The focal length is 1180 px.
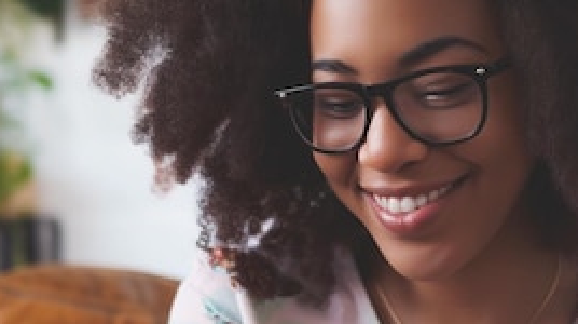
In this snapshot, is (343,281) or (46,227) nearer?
(343,281)

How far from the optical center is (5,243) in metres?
3.13

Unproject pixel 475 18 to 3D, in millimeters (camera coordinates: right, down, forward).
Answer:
(149, -115, 941)

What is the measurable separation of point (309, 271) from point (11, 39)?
2.48m

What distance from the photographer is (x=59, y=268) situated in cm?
161

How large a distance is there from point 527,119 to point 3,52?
2.63 m

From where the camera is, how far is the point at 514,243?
1.08 meters

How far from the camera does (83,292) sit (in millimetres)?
1542

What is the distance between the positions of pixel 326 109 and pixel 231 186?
0.19 m

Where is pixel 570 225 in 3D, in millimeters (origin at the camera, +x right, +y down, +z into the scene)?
(259, 58, 1075)

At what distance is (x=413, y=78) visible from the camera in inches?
35.8

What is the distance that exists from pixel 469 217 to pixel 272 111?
234 millimetres

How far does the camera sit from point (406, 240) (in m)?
0.94

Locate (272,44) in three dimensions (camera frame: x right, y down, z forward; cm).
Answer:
(-1, -11, 107)

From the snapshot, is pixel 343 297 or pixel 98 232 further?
pixel 98 232

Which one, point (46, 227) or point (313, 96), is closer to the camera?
point (313, 96)

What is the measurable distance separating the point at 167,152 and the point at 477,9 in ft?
1.09

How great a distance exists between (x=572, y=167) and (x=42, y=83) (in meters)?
2.48

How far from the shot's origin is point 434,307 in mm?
1072

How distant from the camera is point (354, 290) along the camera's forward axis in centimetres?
110

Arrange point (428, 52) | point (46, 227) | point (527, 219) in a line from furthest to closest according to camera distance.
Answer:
point (46, 227), point (527, 219), point (428, 52)

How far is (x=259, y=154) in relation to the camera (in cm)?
109

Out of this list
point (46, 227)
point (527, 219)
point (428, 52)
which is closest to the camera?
point (428, 52)
